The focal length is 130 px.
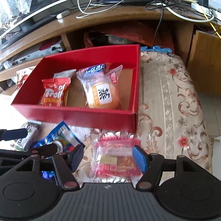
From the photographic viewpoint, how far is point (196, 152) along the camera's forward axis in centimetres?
17.8

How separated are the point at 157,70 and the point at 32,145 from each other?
13.38 inches

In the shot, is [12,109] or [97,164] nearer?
[97,164]

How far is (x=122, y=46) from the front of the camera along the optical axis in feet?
0.881

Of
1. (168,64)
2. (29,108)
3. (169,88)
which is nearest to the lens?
(29,108)

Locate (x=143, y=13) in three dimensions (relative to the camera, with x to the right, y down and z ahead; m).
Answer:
(0.087, -0.259, 0.255)

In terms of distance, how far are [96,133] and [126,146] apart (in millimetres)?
71

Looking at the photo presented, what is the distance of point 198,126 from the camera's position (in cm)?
20.0

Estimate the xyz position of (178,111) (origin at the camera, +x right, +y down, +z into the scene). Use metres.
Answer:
(0.135, 0.001, 0.226)

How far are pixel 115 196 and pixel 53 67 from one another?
1.291 ft

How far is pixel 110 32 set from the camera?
14.65 inches

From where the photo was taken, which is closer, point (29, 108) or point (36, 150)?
point (36, 150)

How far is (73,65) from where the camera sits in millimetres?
337

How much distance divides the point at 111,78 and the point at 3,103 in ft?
3.060

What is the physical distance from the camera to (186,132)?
0.661ft

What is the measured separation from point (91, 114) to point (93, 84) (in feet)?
0.187

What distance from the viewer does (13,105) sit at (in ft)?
0.758

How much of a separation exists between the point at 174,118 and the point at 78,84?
241mm

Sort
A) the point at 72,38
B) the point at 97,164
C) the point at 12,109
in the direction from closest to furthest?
the point at 97,164, the point at 12,109, the point at 72,38

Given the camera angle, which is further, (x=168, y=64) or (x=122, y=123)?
(x=168, y=64)

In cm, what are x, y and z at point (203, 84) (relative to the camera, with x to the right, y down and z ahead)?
(33.6, -9.8, 36.2)

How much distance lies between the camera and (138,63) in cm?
21.7

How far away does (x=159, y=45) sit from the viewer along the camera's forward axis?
405mm
